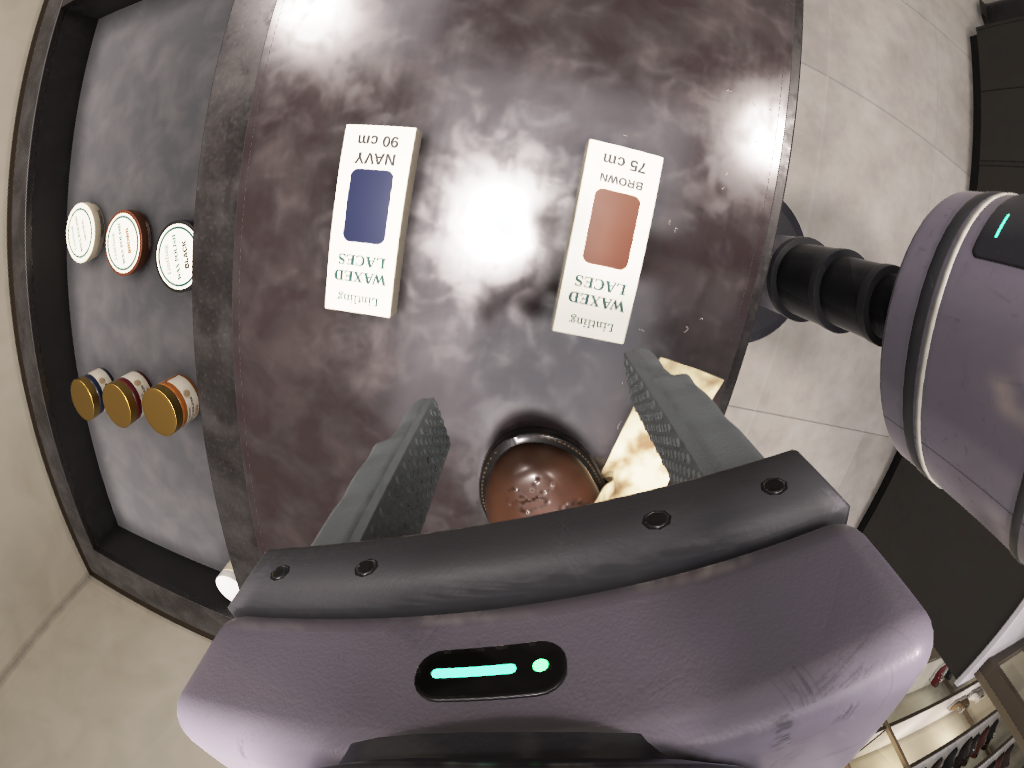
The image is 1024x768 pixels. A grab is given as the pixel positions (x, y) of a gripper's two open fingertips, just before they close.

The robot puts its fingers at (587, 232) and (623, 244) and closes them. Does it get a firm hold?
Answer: No

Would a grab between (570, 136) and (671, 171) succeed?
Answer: No

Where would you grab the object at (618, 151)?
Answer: [[552, 231], [654, 253]]

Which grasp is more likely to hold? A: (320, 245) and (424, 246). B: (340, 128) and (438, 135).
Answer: A

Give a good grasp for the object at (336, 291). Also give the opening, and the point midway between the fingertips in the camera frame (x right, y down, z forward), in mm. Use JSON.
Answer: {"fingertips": [[327, 215], [423, 225]], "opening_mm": 72, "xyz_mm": [-96, -114, 280]}

